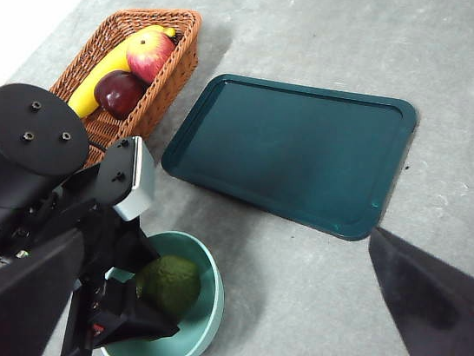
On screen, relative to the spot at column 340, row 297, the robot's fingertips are higher.
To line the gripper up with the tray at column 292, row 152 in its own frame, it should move 0.074 m right and 0.091 m down.
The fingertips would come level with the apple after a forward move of 0.427 m.
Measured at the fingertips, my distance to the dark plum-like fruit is 0.429 m.
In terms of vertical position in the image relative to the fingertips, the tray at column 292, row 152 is further up.
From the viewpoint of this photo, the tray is 0.433 m away.
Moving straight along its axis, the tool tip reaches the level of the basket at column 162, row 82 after 0.387 m.
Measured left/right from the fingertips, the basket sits 0.080 m left.
